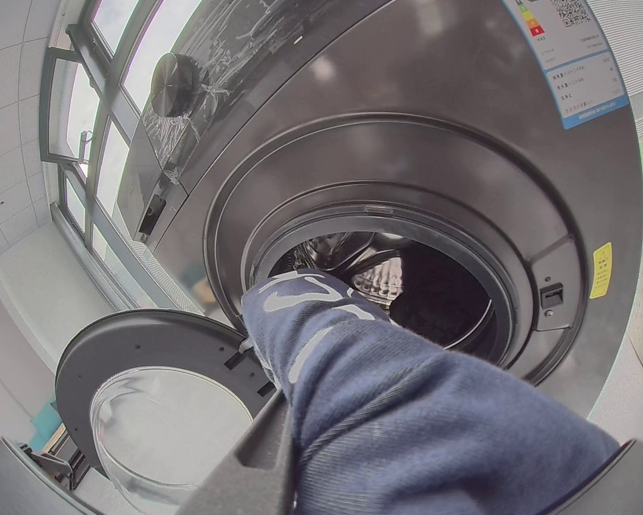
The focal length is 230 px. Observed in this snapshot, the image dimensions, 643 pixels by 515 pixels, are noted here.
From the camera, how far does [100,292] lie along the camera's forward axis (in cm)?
252.3

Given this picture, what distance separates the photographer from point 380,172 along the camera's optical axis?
0.156 metres

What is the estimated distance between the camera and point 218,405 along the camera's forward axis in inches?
11.51

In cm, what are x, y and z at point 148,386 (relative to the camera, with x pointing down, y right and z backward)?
(18.9, -25.1, -25.5)

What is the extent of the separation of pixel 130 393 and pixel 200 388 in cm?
11.3

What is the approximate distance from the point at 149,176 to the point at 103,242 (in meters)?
3.244

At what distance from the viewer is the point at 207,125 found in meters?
0.166

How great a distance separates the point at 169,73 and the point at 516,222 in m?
0.303

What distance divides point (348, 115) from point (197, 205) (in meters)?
0.186

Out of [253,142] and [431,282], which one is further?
[431,282]

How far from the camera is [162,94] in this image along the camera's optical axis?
15.3 cm

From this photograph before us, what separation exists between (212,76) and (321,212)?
0.141 m

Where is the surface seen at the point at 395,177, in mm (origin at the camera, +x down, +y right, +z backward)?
(-57, 53, -155)

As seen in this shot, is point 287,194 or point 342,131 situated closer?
point 342,131

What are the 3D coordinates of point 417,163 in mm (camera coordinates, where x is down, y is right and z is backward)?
(-63, 65, -143)

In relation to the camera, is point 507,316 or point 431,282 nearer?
point 507,316

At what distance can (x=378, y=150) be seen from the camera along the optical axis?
14.7 centimetres

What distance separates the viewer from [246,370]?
327 millimetres

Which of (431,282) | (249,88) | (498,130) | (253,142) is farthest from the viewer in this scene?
(431,282)

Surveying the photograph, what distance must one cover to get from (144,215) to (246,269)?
17.3 cm

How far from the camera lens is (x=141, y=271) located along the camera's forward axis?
2047mm

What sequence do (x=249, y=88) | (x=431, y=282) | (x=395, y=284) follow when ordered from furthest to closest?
(x=395, y=284) > (x=431, y=282) > (x=249, y=88)

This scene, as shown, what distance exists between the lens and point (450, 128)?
0.120 meters
